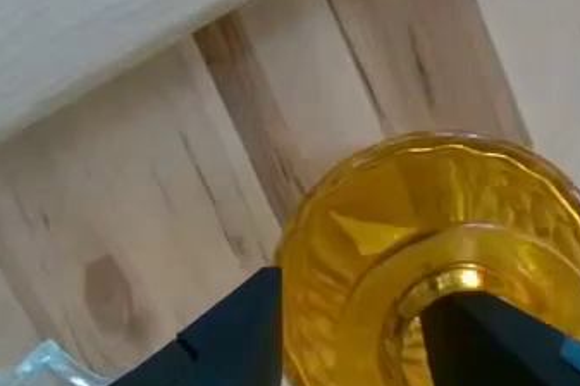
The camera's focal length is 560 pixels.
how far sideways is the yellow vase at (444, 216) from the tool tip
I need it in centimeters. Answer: 1.3 cm right, roughly.
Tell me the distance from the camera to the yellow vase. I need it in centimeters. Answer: Around 9.9 cm.
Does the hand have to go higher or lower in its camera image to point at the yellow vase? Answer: Should be up.
